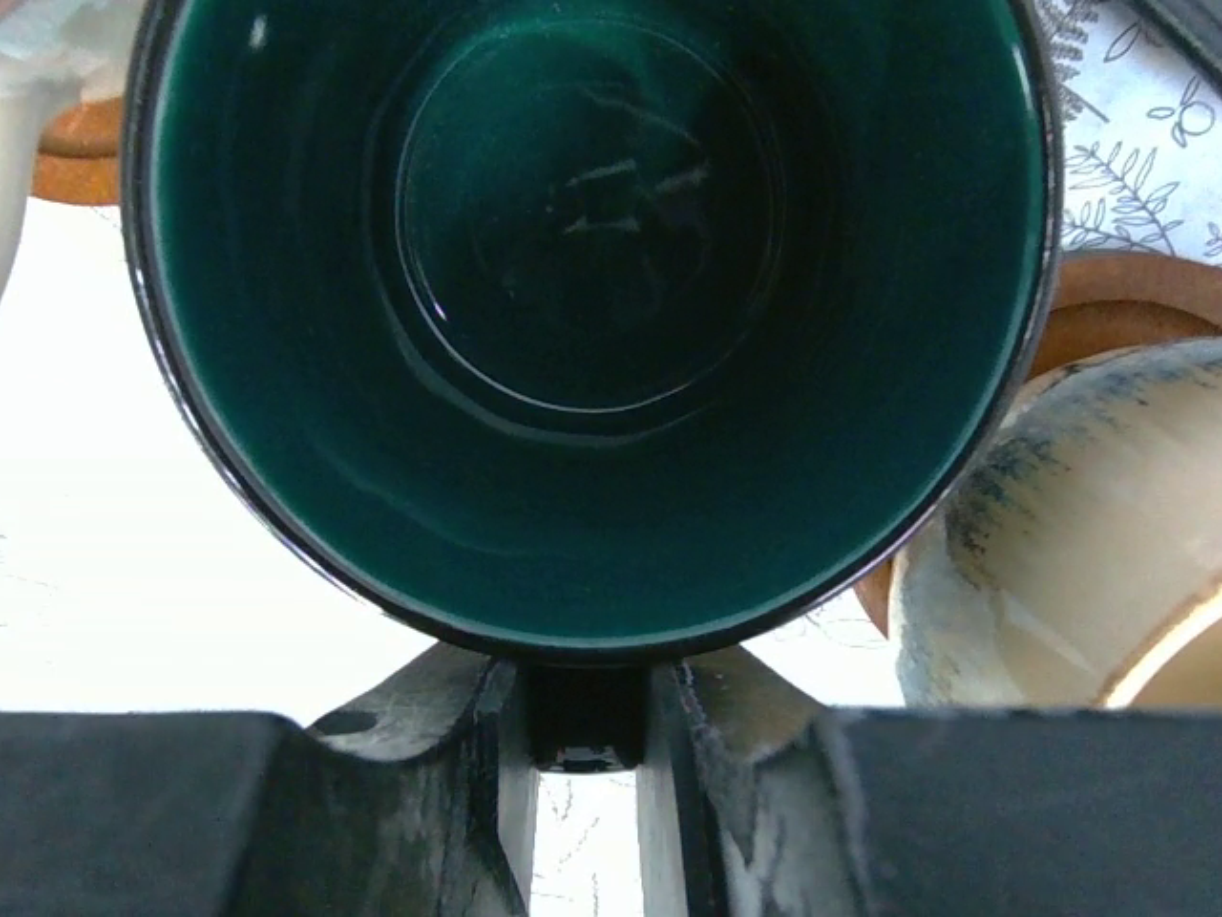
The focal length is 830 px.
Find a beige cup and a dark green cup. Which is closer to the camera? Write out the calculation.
Beige cup: at (1148, 564), depth ≈ 10.6 cm
Dark green cup: at (592, 272), depth ≈ 15.1 cm
Comparison: 10.6 < 15.1
Closer to the camera: beige cup
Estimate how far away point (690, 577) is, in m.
0.099
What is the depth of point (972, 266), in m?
0.095
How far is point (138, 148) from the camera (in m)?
0.082
